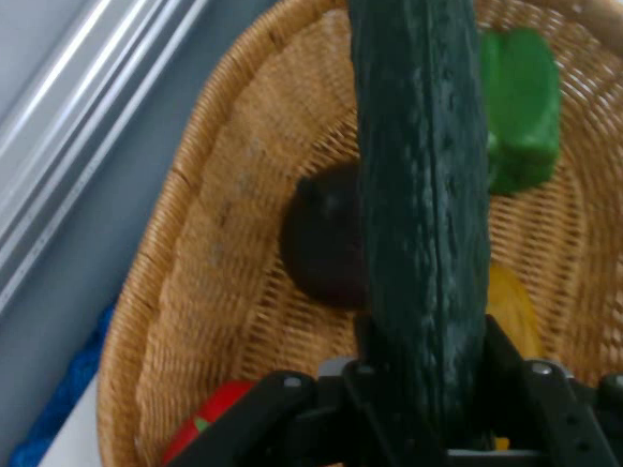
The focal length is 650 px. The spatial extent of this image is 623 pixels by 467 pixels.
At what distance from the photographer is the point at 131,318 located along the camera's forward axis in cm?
31.9

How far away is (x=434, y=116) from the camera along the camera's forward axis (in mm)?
137

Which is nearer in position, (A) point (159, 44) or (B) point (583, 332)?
(B) point (583, 332)

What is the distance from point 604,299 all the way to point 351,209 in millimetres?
147

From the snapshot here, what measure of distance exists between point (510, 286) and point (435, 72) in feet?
0.645

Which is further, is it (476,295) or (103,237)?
(103,237)

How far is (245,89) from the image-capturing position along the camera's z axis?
14.28 inches

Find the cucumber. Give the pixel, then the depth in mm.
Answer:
(424, 190), 138 mm

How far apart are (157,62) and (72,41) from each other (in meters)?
0.067

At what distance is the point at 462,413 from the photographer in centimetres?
14.4

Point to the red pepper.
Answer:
(219, 403)

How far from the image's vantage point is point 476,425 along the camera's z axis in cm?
14.8

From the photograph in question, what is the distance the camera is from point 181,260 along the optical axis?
34.7 centimetres

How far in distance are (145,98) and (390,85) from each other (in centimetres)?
46.0

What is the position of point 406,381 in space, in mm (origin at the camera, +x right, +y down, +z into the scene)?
(21, 33, 143)

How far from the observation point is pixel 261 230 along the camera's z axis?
1.261ft

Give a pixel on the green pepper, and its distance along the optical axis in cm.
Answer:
(525, 104), 32.6 cm

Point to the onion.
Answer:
[324,249]

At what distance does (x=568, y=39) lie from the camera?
0.361 m

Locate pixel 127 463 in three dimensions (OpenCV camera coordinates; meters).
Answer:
(-0.086, 0.107, 0.306)
